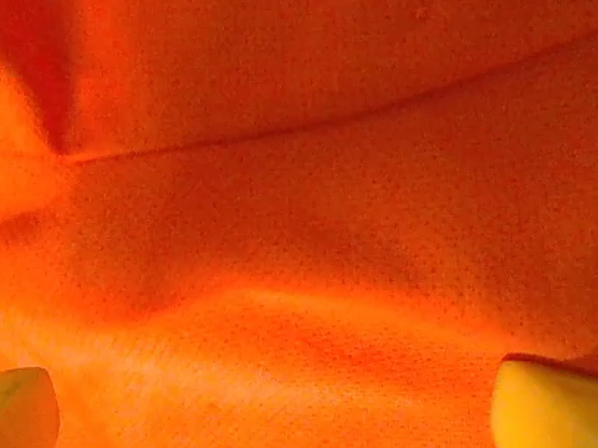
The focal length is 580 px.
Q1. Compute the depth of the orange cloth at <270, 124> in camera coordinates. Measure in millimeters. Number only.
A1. 107

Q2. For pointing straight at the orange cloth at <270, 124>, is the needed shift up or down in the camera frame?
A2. up

